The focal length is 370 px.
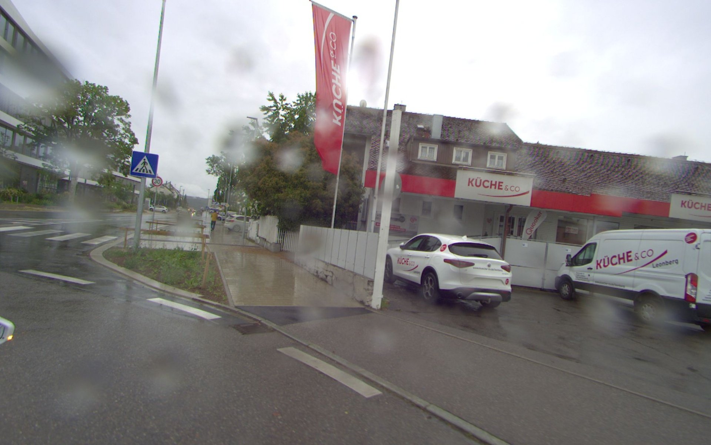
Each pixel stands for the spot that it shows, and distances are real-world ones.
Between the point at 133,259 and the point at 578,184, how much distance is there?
18294 millimetres

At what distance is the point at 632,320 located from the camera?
991cm

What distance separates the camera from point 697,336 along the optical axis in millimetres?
8429

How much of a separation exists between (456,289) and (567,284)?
22.5 ft

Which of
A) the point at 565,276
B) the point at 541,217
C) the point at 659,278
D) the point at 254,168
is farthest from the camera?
the point at 254,168

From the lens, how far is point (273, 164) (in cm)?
1584

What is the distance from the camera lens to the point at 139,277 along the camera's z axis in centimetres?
795

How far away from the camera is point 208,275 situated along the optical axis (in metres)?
7.98

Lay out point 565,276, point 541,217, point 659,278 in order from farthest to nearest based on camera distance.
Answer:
point 541,217 → point 565,276 → point 659,278

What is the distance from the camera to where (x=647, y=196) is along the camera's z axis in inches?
670

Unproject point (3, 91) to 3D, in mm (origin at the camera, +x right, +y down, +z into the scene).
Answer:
(-46157, -17670, 47679)

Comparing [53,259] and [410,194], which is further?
[410,194]

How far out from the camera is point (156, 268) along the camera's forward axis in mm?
9368

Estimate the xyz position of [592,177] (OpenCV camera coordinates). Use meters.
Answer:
(11.89, -2.69, 18.48)

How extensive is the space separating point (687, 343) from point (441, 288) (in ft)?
16.7

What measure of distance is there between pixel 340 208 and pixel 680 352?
12.3 meters

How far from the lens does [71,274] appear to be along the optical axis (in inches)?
283

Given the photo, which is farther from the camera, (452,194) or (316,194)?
(316,194)

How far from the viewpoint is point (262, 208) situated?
19.4 m

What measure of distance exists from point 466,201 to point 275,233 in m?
8.63

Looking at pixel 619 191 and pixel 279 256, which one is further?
pixel 619 191

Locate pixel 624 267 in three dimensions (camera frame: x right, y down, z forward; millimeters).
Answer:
(7552, 937, 10322)

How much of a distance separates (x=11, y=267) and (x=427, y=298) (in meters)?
8.76
